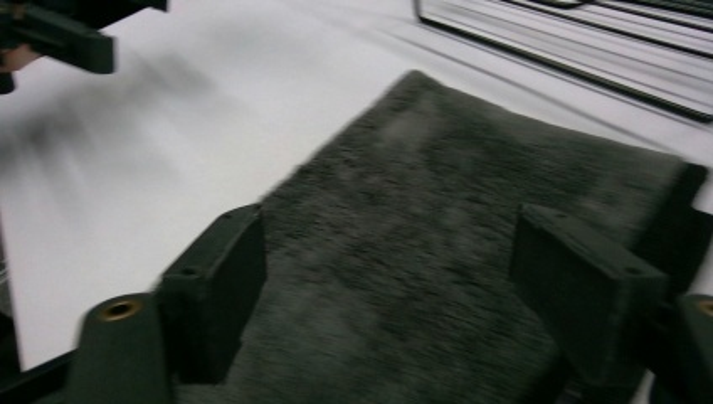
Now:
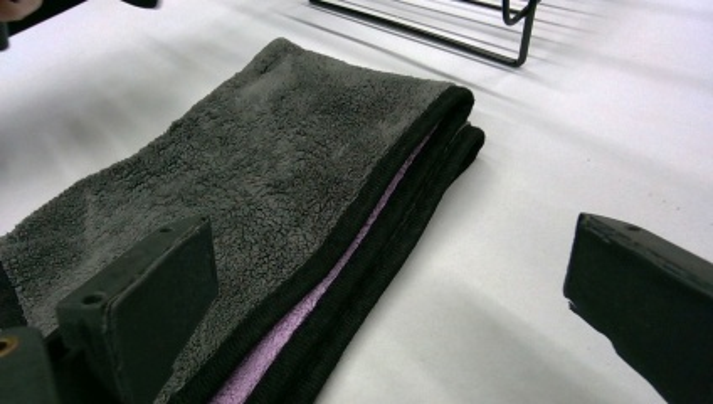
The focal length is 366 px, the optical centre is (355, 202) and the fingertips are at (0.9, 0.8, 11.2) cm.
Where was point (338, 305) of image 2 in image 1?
out of view
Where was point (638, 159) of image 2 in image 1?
out of view
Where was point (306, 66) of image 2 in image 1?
[458, 110]
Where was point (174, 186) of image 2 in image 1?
[322, 255]
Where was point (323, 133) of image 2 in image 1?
[507, 205]
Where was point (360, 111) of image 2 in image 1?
[552, 180]
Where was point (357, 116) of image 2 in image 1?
[549, 187]
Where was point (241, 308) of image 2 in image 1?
out of view
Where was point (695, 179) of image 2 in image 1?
out of view
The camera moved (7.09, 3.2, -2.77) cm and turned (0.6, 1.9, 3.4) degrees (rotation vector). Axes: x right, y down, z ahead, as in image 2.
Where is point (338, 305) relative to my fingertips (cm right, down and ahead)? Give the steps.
In image 1: out of view, so can't triangulate
Depth by eye ≈ 13.5 cm
Right of the camera = (x - centre x) * depth / focal length = (338 - 355) * 13.5 / 366 = -0.6 cm
Down from the camera = (y - centre y) * depth / focal length = (305 - 202) * 13.5 / 366 = 3.8 cm
Offset = (right, down, depth) - fingertips = (-0.6, 3.8, 13.5) - (0.9, 0.8, 11.2) = (-1.5, 3.0, 2.3) cm
Between the fingers? no
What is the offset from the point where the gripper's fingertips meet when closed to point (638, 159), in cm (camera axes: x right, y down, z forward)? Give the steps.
In image 1: out of view, so can't triangulate
Depth by eye ≈ 15.9 cm
Right of the camera = (x - centre x) * depth / focal length = (638 - 355) * 15.9 / 366 = 12.3 cm
Down from the camera = (y - centre y) * depth / focal length = (159 - 202) * 15.9 / 366 = -1.9 cm
Offset = (right, down, depth) - fingertips = (12.3, -1.9, 15.9) - (0.9, 0.8, 11.2) = (11.4, -2.7, 4.7) cm
Between the fingers? no
